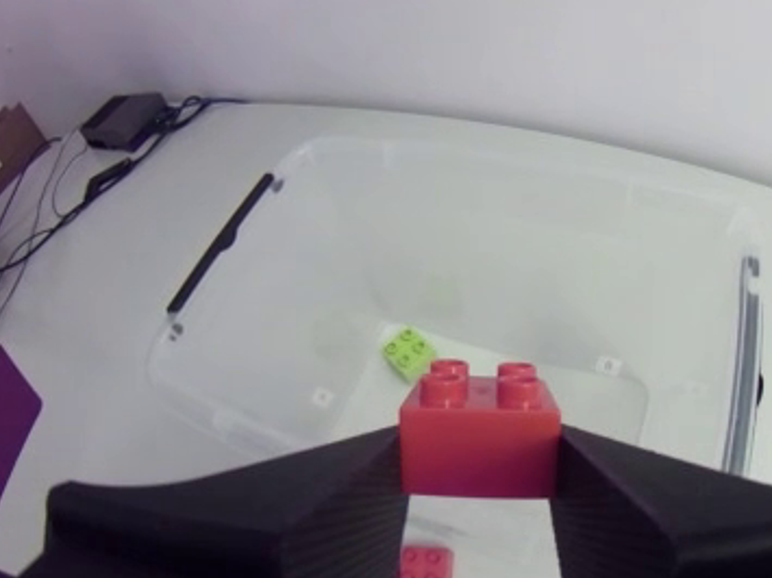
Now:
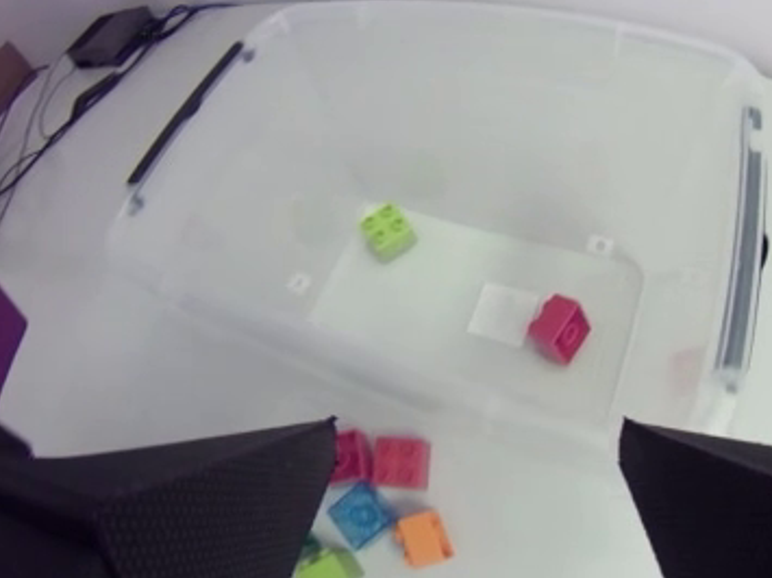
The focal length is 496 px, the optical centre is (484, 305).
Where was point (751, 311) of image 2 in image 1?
[747, 448]
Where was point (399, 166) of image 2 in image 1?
[419, 291]
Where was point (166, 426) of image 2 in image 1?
hidden
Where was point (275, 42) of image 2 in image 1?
[302, 172]
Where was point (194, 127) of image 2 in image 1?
[229, 257]
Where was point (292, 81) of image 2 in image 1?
[319, 209]
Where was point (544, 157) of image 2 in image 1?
[558, 289]
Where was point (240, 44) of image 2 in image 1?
[270, 176]
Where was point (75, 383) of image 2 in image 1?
[94, 473]
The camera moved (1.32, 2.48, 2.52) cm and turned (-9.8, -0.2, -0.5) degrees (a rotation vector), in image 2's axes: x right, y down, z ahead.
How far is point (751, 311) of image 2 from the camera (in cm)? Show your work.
In image 1: (747, 448)
Lens distortion: too large to triangulate
Depth ≈ 14.7 cm
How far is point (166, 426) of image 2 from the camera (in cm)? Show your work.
In image 1: hidden, so can't triangulate
Depth ≈ 33.6 cm
